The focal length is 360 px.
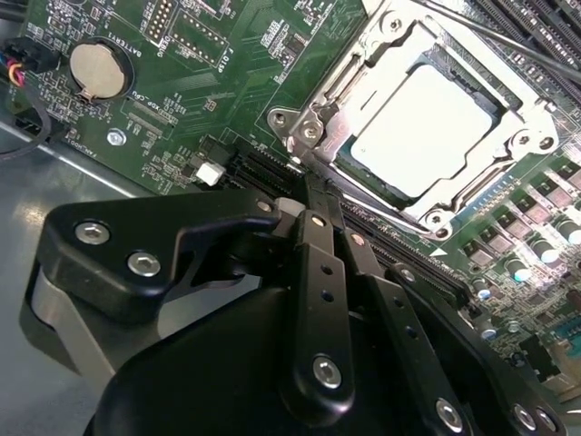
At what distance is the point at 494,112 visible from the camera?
136mm

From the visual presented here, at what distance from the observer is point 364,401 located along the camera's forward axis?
68 mm

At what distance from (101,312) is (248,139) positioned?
9.8cm

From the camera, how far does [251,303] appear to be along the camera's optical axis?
0.08 meters

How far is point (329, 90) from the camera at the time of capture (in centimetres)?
13.3

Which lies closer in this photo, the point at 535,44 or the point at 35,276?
the point at 35,276

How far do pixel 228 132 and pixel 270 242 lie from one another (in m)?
0.06

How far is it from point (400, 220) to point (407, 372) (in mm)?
104

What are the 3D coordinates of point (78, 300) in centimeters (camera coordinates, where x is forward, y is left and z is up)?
(6.8, 4.0, -1.6)

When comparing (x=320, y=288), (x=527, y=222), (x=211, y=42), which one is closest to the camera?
(x=320, y=288)

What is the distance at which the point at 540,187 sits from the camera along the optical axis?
15.6cm

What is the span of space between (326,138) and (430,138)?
0.04 metres

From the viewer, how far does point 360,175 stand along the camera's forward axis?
155 mm

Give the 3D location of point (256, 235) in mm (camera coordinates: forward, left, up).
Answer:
(107, 10, -6)

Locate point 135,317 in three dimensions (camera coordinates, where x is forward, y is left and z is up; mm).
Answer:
(69, 29, -19)

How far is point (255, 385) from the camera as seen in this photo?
6.2 centimetres

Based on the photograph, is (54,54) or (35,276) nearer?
(35,276)

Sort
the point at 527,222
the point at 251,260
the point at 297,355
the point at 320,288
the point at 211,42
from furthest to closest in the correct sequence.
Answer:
the point at 527,222 → the point at 211,42 → the point at 251,260 → the point at 320,288 → the point at 297,355

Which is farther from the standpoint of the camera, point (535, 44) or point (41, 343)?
point (535, 44)

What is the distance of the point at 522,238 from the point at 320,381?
0.508 ft

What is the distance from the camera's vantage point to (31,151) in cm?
14.6

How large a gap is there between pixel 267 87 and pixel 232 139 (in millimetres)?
26

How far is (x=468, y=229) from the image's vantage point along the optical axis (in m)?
0.17
